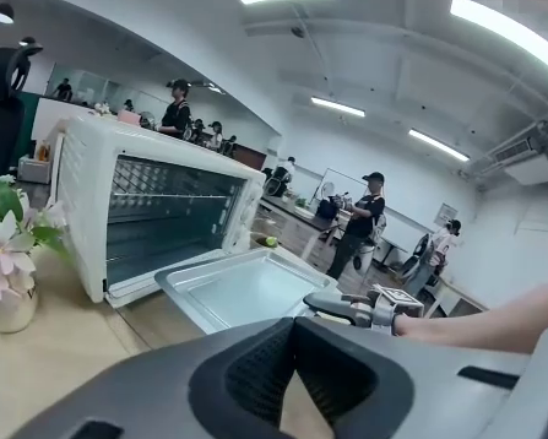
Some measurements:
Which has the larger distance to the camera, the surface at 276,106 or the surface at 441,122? I'd go with the surface at 276,106.
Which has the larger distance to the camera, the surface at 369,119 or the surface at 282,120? I'd go with the surface at 282,120.
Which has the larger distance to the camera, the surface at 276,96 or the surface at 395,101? I'd go with the surface at 276,96.
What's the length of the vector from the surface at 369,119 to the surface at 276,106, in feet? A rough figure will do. ~8 feet
